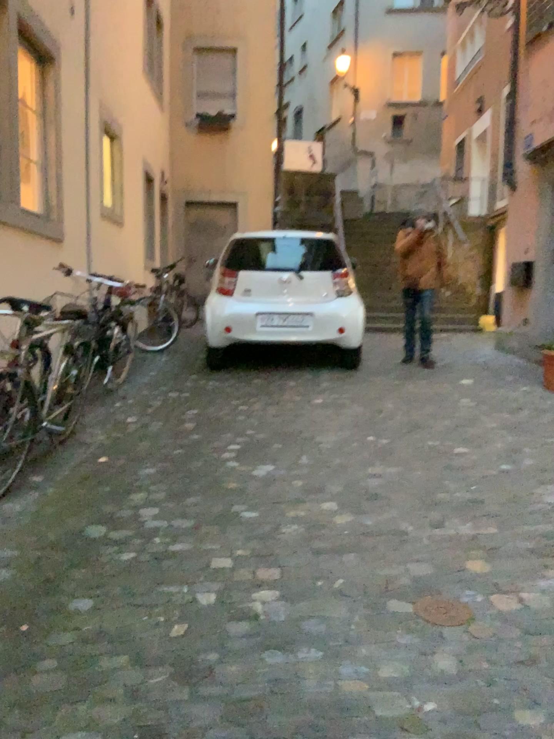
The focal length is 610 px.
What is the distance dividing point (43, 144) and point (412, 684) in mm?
4083

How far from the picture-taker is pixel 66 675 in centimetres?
183

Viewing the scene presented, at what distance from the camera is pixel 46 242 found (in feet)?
14.7

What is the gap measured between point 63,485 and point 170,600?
132cm

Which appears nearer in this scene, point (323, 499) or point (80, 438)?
point (323, 499)

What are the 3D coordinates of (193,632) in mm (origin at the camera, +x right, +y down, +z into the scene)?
(-272, 894, 2025)

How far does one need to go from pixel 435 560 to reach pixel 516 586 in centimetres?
32

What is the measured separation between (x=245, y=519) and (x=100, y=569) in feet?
2.34

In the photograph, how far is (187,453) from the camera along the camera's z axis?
12.6 ft

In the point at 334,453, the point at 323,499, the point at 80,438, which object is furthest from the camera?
the point at 80,438

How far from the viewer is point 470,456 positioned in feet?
12.3

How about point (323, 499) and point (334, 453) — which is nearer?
point (323, 499)

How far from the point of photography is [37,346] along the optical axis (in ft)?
11.7

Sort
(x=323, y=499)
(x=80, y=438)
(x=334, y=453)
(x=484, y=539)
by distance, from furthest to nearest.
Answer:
1. (x=80, y=438)
2. (x=334, y=453)
3. (x=323, y=499)
4. (x=484, y=539)

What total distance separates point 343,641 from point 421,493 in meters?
1.32

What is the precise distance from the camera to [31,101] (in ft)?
13.5

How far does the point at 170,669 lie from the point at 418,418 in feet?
10.1

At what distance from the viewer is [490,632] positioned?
2.02 m

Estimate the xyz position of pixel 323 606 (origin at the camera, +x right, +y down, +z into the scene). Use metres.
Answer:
(0.17, 0.87, 2.17)

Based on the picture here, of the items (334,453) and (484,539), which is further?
(334,453)

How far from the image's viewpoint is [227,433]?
13.9 feet

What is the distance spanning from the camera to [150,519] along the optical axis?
289cm

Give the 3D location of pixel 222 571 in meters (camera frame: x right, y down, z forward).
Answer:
(-0.21, 0.83, 2.42)
